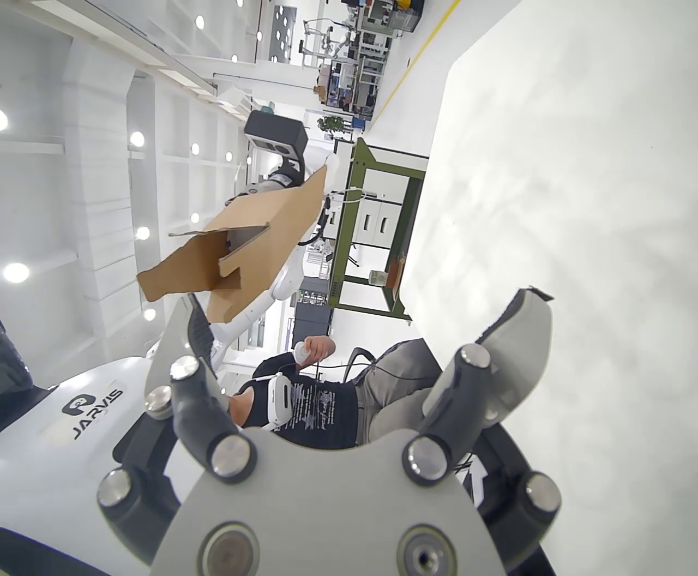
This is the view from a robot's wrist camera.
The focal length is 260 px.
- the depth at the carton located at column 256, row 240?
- 0.248 m
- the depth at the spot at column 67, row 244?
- 3.575 m
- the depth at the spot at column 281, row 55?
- 5.808 m
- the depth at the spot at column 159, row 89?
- 4.450 m
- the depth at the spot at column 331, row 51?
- 4.669 m
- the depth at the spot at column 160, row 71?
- 4.217 m
